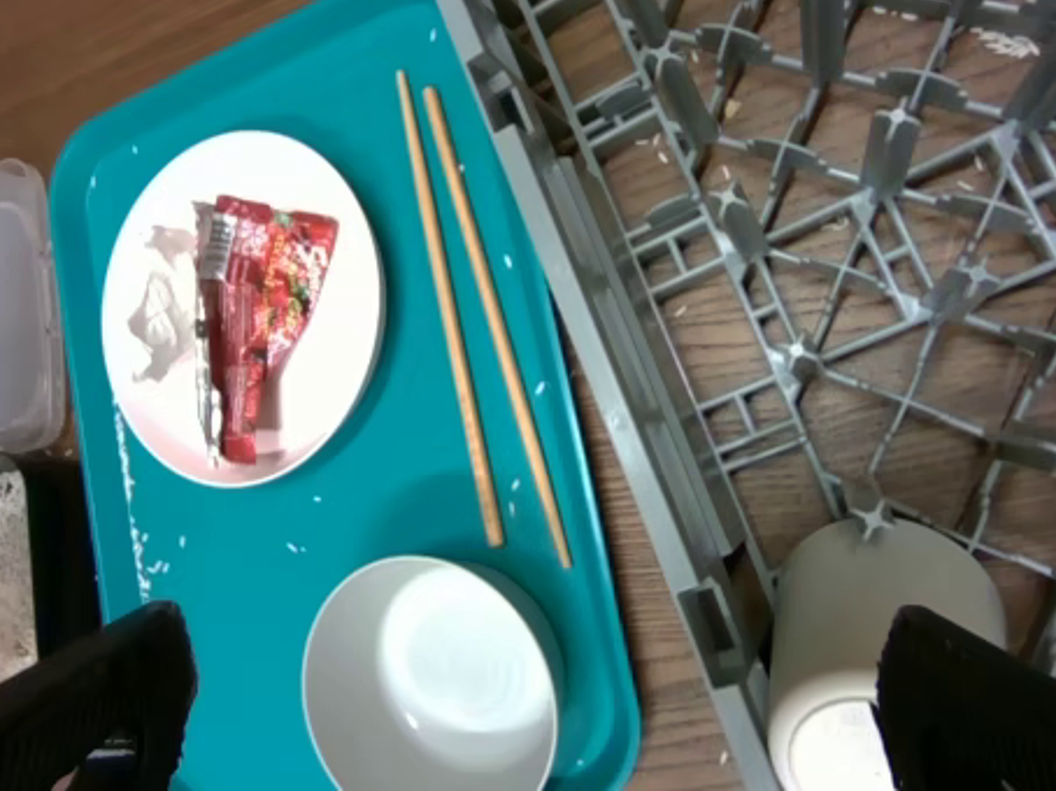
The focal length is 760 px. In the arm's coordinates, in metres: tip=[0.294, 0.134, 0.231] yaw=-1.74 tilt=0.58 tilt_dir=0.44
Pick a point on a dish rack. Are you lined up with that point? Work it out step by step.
Dish rack: pixel (910, 257)
Going straight down, the gripper lands at: (714, 490)
Error right in the picture ≈ 0.068 m
Error up in the picture ≈ 0.086 m
Picture right, in the arm's axes = (cos(yaw), sin(yaw)) = (cos(-1.74), sin(-1.74)) = (-0.168, -0.986)
Picture up, in the arm's axes = (-sin(yaw), cos(yaw)) = (0.986, -0.168)
Move = error right · picture right + error up · picture up = 0.068 · (-0.168, -0.986) + 0.086 · (0.986, -0.168) = (0.073, -0.081) m
Goal = tip + move = (0.294, 0.134) + (0.073, -0.081) = (0.367, 0.053) m
Length of the move = √(0.073² + (-0.081)²) = 0.109 m
Lined up (within 0.02 m)? 0.109 ≥ 0.02, so no
